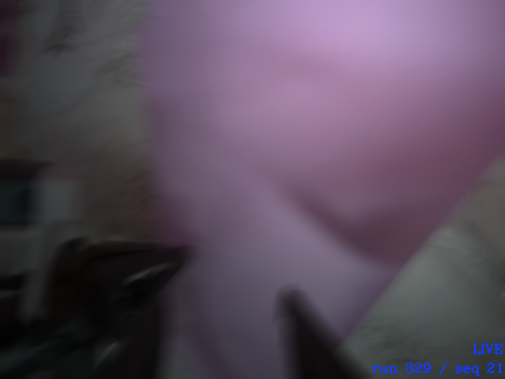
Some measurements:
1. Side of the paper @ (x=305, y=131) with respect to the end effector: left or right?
Right
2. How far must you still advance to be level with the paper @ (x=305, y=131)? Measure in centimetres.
11.0 cm
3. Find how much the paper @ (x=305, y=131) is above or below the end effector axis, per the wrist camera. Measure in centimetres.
4.6 cm up
